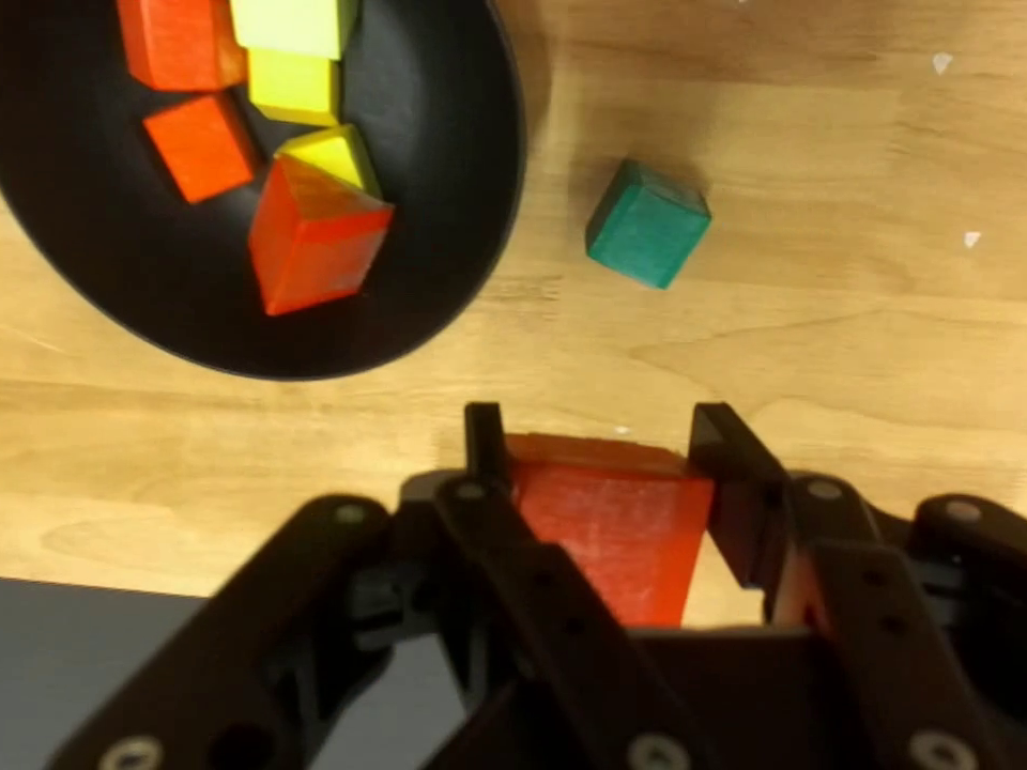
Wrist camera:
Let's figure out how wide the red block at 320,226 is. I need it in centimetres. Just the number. 4.4
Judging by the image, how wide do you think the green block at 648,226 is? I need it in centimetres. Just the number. 3.7
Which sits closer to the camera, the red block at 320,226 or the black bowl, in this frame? red block
